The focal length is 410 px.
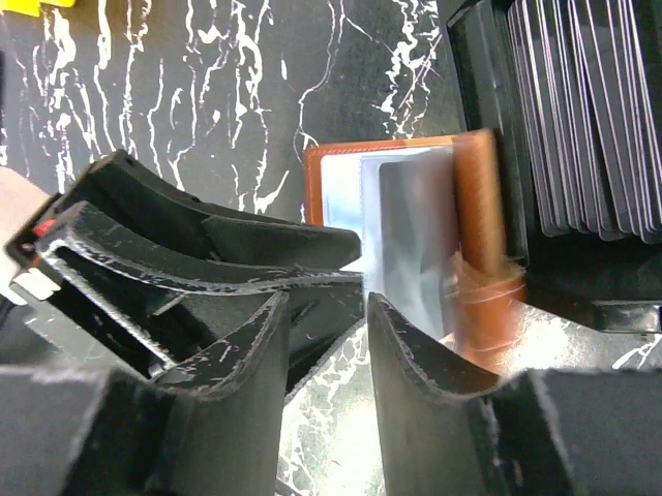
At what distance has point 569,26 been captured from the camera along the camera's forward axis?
0.134m

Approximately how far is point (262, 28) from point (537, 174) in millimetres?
172

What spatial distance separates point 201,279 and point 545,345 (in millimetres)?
160

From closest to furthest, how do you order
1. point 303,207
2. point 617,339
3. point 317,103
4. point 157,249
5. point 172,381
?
point 172,381 < point 157,249 < point 617,339 < point 317,103 < point 303,207

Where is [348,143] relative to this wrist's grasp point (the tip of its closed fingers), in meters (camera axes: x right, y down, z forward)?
(0.009, -0.078, 0.067)

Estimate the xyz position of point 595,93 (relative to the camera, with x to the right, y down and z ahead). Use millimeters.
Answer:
(87, -53, 134)

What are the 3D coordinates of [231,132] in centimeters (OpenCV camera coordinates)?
(-6.6, -7.6, 25.7)

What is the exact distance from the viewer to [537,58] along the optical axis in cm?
14.0

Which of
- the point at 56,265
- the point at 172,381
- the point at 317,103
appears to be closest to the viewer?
the point at 172,381

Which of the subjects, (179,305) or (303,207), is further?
(303,207)

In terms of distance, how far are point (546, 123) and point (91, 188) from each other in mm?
170

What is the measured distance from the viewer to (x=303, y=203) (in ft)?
0.794

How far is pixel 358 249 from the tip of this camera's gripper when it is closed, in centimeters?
5.9

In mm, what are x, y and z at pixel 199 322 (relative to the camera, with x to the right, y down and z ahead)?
(-48, 25, 144)

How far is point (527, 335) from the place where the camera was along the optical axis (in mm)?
195

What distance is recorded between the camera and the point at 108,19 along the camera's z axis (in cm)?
29.0

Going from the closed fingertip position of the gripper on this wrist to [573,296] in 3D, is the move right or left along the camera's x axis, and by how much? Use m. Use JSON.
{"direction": "right", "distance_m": 0.071}

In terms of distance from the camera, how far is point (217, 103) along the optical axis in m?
0.257

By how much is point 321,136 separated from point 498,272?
0.126 m

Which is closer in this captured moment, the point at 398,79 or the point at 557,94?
the point at 557,94

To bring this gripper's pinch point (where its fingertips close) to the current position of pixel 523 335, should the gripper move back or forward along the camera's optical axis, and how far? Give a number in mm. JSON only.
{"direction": "forward", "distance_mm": 47}

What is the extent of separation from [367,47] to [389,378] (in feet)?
0.554

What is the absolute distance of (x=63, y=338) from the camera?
12.3 centimetres

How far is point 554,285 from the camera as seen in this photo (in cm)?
12.7

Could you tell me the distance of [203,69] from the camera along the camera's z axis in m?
0.257

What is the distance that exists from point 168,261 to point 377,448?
0.195 m

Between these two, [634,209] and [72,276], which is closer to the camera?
[72,276]
